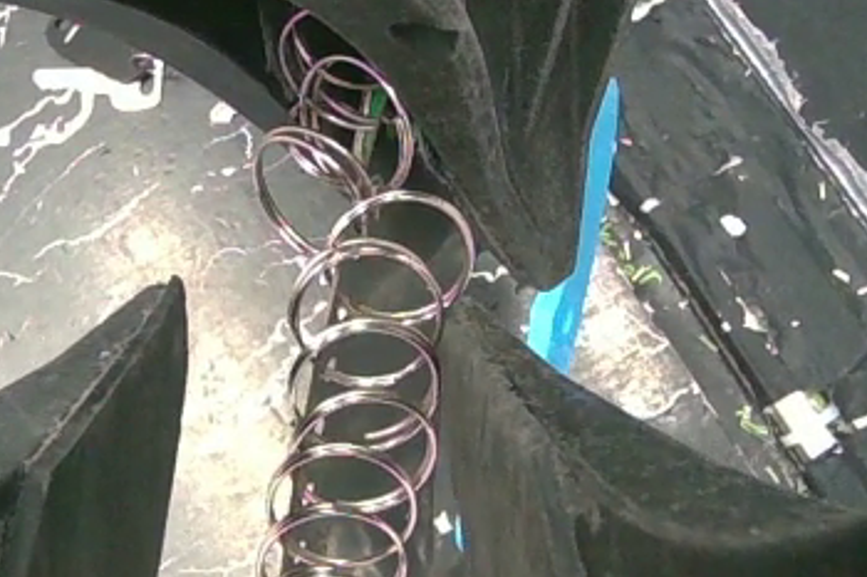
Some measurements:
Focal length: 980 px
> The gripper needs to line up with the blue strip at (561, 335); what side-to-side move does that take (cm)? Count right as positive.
+6.0
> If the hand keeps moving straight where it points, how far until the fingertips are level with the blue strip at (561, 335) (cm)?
4.0
